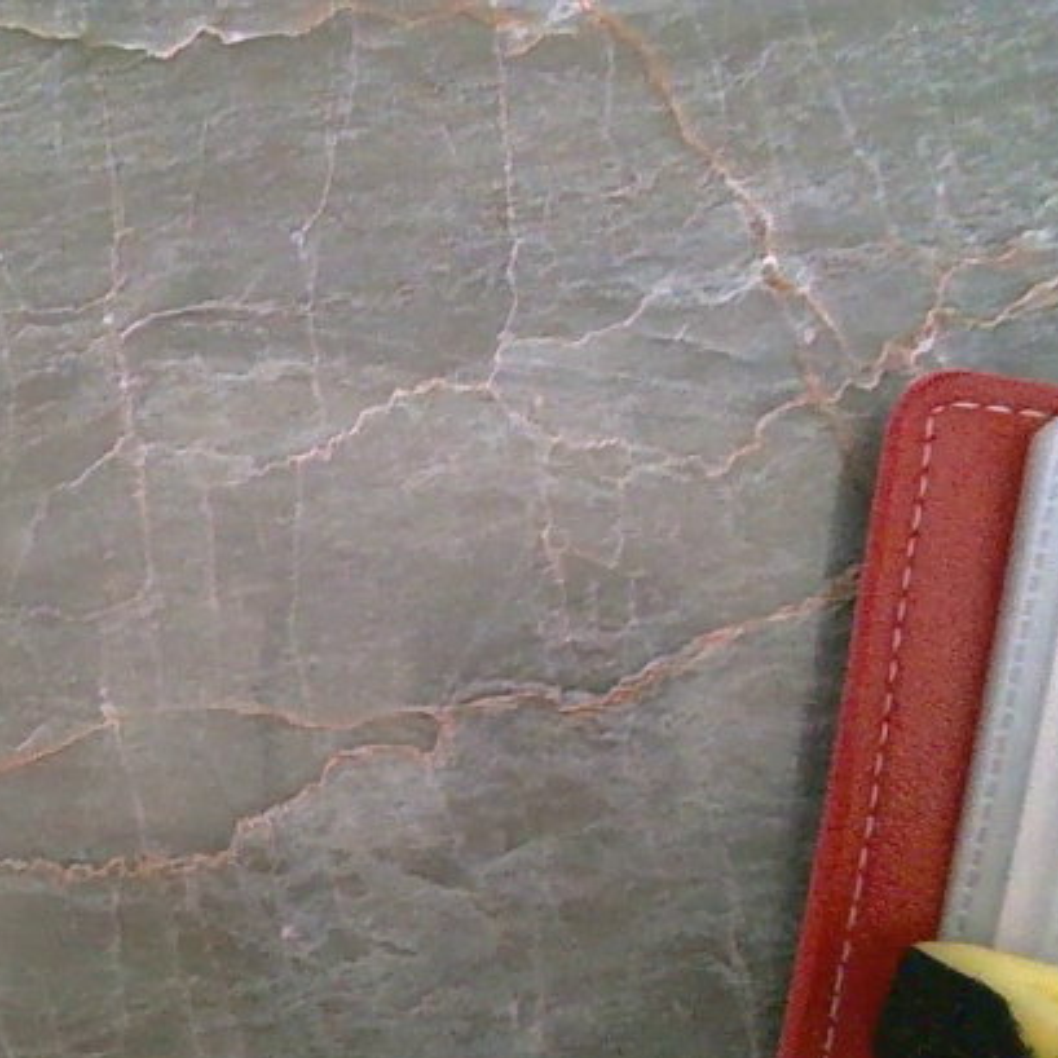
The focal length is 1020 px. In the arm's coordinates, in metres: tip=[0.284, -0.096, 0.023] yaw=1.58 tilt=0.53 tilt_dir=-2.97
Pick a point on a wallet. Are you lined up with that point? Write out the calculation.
Wallet: at (1033, 619)
Spot straight below the gripper: (408, 959)
Offset right in the picture ~ 0.060 m
Offset up in the picture ~ 0.034 m
Picture right, in the arm's axes = (cos(yaw), sin(yaw)) = (cos(1.58), sin(1.58)) = (-0.009, 1.000)
Picture up, in the arm's axes = (-sin(yaw), cos(yaw)) = (-1.000, -0.009)
Move = offset right * picture right + offset up * picture up = 0.060 * (-0.009, 1.000) + 0.034 * (-1.000, -0.009) = (-0.035, 0.060) m
New position = tip + move = (0.284, -0.096) + (-0.035, 0.060) = (0.249, -0.036) m
Length of the move = sqrt((-0.035)**2 + 0.060**2) = 0.069 m
Lined up (within 0.02 m)? 0.069 >= 0.02, so no
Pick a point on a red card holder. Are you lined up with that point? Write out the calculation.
Red card holder: at (958, 428)
Spot straight below the gripper: (408, 959)
Offset right in the picture ~ 0.055 m
Offset up in the picture ~ 0.053 m
Picture right, in the arm's axes = (cos(yaw), sin(yaw)) = (cos(1.58), sin(1.58)) = (-0.009, 1.000)
Picture up, in the arm's axes = (-sin(yaw), cos(yaw)) = (-1.000, -0.009)
Move = offset right * picture right + offset up * picture up = 0.055 * (-0.009, 1.000) + 0.053 * (-1.000, -0.009) = (-0.053, 0.055) m
New position = tip + move = (0.284, -0.096) + (-0.053, 0.055) = (0.231, -0.041) m
Length of the move = sqrt((-0.053)**2 + 0.055**2) = 0.076 m
Lined up (within 0.02 m)? 0.076 >= 0.02, so no
